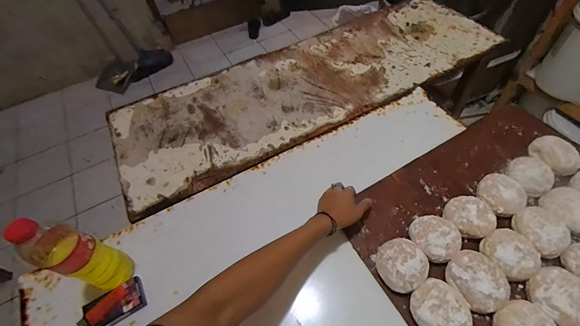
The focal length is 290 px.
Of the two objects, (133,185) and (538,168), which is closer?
(538,168)

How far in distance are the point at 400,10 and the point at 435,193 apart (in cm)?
76.9

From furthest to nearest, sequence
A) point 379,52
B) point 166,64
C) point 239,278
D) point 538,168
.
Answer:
1. point 166,64
2. point 379,52
3. point 538,168
4. point 239,278

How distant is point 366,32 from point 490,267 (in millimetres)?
810

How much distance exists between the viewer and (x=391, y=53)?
89.7 centimetres

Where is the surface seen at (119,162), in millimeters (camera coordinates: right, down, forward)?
(-429, -2, 741)

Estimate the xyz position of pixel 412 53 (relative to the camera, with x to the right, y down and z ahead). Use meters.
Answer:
(0.386, -0.346, 0.881)

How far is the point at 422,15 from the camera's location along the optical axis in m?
1.00

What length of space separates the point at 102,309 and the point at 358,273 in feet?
1.53

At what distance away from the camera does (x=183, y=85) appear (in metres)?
0.89

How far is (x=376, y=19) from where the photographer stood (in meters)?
1.00

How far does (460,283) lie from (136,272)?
586mm

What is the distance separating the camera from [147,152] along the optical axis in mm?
756

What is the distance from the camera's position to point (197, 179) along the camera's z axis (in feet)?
2.23

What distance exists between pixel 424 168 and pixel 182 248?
55.2 cm

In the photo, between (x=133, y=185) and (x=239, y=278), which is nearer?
(x=239, y=278)

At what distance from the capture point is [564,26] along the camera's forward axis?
1.18m

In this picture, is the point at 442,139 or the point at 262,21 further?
the point at 262,21

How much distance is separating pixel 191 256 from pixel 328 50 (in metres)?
0.72

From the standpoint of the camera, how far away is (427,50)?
0.88 m

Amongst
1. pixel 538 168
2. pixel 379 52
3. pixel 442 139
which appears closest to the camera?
pixel 538 168

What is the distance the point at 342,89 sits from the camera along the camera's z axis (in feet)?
2.69

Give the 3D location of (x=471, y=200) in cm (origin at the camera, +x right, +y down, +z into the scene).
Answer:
(34.8, 7.2, 53.1)
